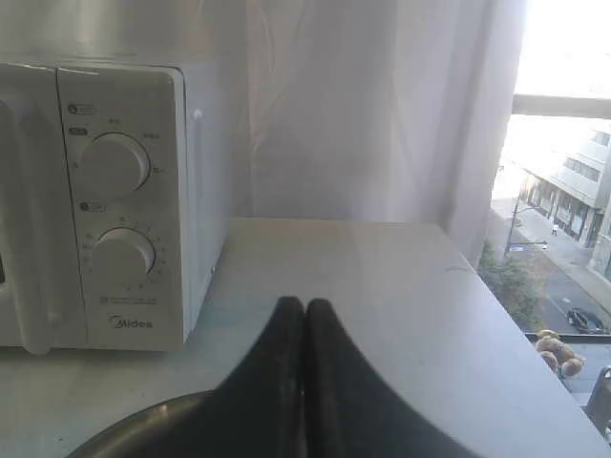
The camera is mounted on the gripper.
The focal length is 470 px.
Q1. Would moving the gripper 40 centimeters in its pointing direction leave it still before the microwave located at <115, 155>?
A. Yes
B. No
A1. B.

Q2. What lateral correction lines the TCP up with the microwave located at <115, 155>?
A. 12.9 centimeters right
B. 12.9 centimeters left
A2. B.

